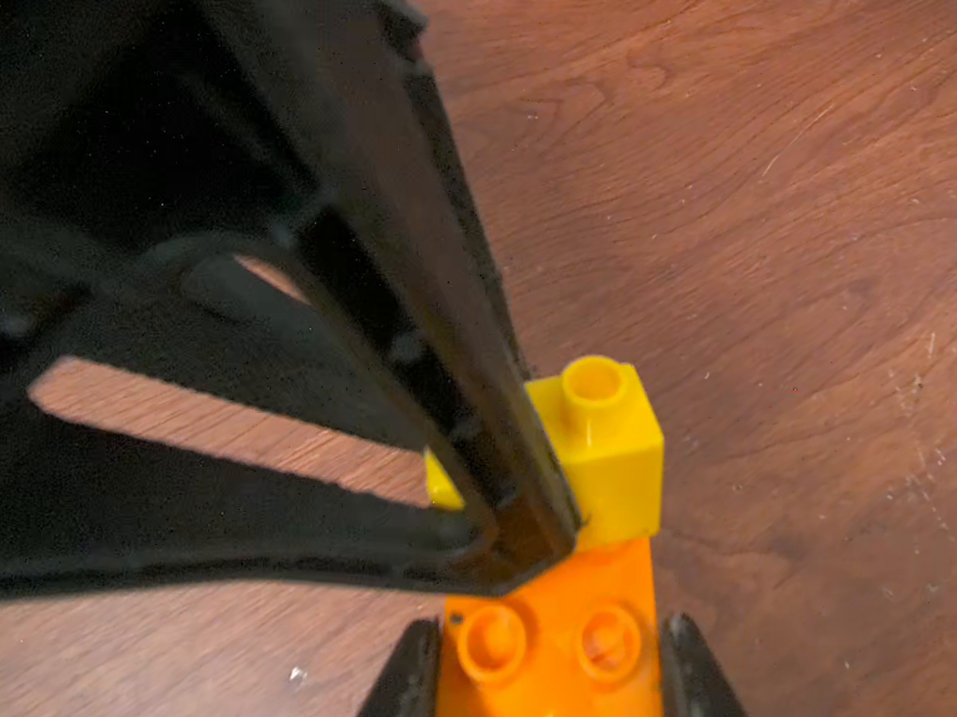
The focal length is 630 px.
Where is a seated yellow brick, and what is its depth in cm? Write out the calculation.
Position in the image: (590, 404)
Endpoints: (578, 360), (633, 538)
Span in pixels = √((633 − 578)² + (538 − 360)²) = 186 px
True span ≈ 2.6 cm
Depth = focal length × true span ÷ span in pixels = 630 × 2.6 ÷ 186 = 8.8 cm
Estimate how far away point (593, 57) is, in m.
0.289
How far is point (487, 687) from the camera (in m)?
0.085
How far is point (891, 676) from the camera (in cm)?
14.2
